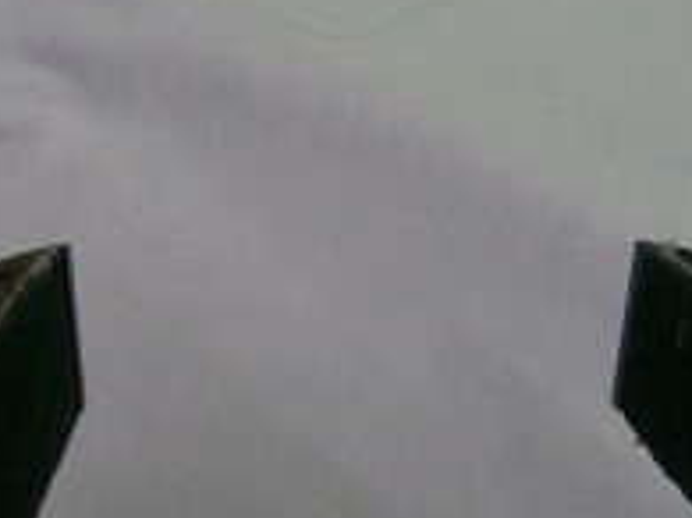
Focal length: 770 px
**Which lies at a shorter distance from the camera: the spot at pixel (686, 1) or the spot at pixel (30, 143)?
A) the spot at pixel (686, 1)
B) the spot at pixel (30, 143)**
B) the spot at pixel (30, 143)

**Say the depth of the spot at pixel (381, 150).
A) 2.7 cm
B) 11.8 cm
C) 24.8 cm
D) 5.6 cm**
C) 24.8 cm

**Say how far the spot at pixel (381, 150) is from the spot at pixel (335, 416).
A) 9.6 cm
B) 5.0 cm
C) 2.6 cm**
A) 9.6 cm

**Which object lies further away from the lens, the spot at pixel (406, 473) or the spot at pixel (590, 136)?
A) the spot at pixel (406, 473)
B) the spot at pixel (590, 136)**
B) the spot at pixel (590, 136)

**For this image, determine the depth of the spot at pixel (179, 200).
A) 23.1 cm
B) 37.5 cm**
A) 23.1 cm

